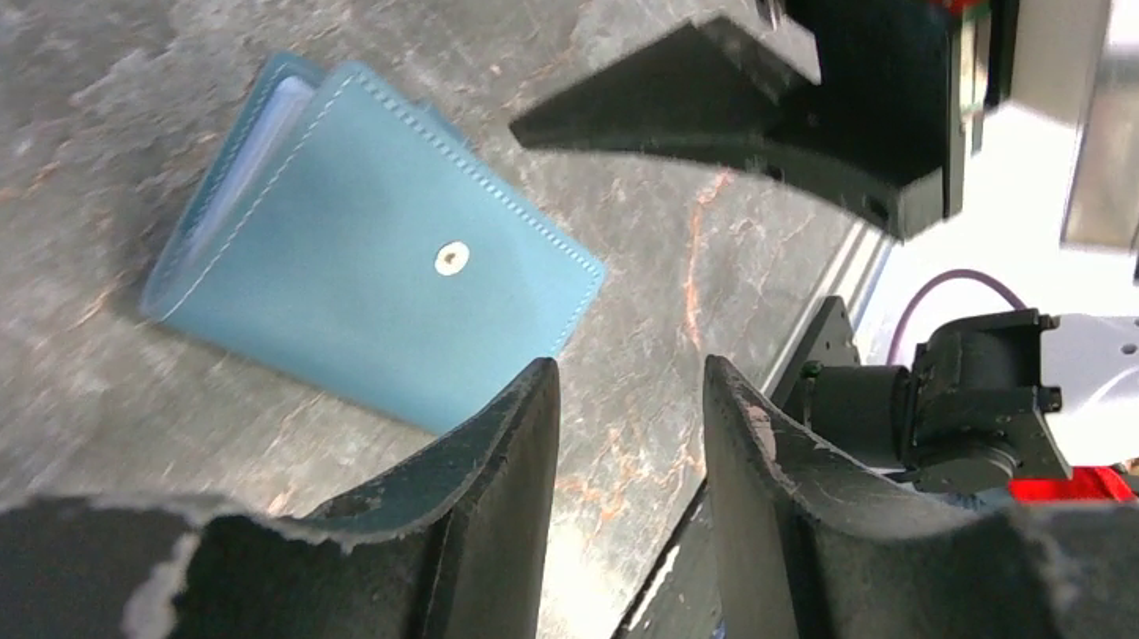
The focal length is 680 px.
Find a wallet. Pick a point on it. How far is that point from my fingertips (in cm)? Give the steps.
Where the fingertips would meet: pixel (628, 373), depth ≈ 14.9 cm
Wallet: pixel (364, 263), depth ≈ 17.1 cm
Forward = object depth − fingertip depth = 17.1 − 14.9 = 2.2 cm
Right of the fingertips ≈ -6.7 cm
Down from the fingertips ≈ -2.5 cm
Total distance = √(forward² + right² + down²) = √(2.2² + (-6.7)² + (-2.5)²) = 7.5 cm
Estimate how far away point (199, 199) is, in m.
0.17
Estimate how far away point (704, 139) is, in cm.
18.4
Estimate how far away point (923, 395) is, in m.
0.37
